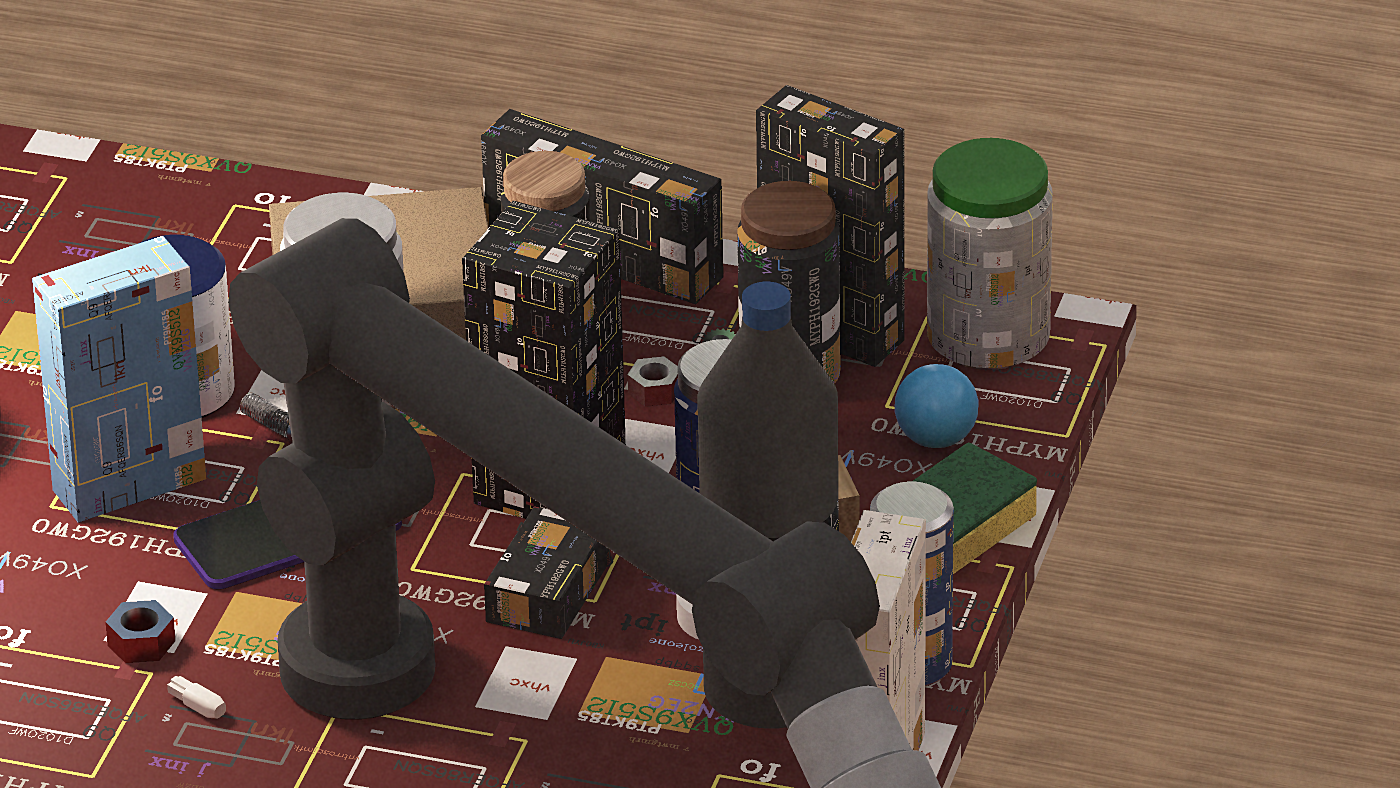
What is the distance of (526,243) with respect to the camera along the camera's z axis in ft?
14.182

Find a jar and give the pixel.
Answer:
(989, 254)

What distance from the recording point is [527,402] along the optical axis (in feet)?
13.264

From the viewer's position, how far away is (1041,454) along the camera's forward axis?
4467 millimetres

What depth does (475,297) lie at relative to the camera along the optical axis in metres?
4.326

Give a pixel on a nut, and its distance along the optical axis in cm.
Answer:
(653, 381), 451.2 cm

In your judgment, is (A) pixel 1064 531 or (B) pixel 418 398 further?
(A) pixel 1064 531

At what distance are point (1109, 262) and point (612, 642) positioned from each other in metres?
1.920

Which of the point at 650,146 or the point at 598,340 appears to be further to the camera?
the point at 650,146

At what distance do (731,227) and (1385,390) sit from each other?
0.650 metres

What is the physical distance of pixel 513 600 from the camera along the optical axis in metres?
4.312

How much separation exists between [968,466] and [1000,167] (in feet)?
0.722

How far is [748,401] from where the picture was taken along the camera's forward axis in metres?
4.100

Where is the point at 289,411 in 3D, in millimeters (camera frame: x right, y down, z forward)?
(-258, 11, 4160)

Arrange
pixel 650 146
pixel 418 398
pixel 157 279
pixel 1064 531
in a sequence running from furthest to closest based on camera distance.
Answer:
pixel 650 146
pixel 1064 531
pixel 157 279
pixel 418 398

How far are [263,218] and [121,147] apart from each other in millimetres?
141

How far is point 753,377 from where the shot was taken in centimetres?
409.7

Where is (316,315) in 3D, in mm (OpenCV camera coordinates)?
(-236, -48, 4081)

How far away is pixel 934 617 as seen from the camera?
13.897 ft
